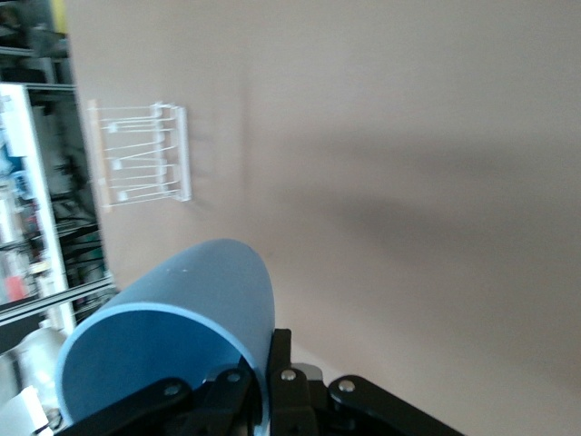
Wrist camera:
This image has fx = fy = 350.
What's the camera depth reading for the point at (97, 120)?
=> 752 millimetres
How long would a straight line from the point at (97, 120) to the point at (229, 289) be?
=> 764 millimetres
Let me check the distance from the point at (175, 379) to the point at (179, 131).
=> 825 millimetres
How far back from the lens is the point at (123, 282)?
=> 1474 millimetres
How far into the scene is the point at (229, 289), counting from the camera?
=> 144 millimetres
